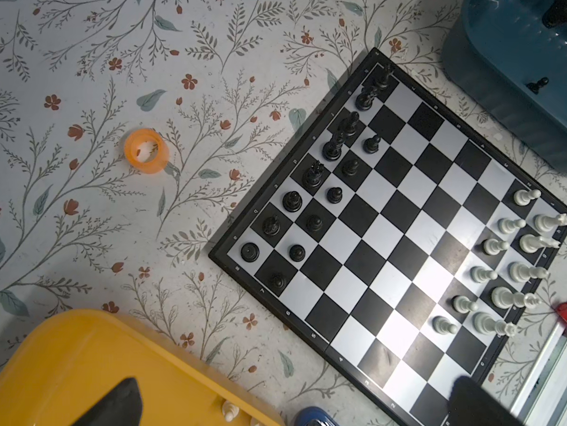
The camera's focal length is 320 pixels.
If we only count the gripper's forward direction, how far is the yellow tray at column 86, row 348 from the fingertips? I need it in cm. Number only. 15.2
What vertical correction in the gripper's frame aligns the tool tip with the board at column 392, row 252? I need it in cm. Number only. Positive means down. 8.8
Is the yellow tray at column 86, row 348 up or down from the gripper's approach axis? down
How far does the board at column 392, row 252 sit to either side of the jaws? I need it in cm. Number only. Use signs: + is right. 10.3
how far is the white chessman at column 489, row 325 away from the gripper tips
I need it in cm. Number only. 28.8
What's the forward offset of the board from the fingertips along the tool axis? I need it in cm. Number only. 20.8
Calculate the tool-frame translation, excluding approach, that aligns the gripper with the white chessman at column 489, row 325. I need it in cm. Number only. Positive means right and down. [19.1, 13.9]
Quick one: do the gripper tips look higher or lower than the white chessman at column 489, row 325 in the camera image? lower
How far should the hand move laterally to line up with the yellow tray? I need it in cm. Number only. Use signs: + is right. -19.2
